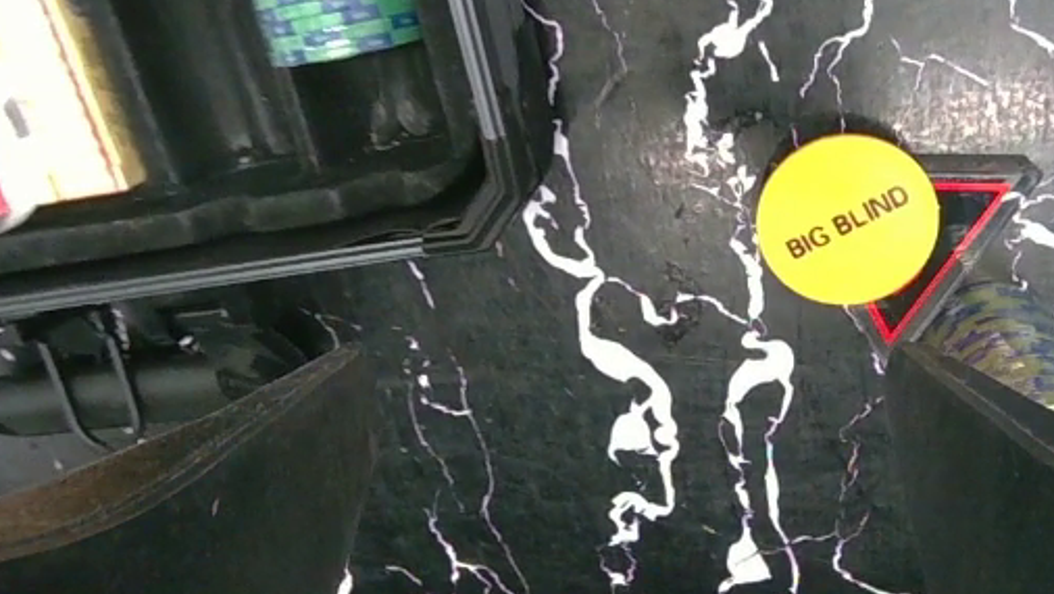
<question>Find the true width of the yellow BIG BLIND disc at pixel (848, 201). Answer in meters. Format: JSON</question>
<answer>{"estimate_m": 0.047}</answer>
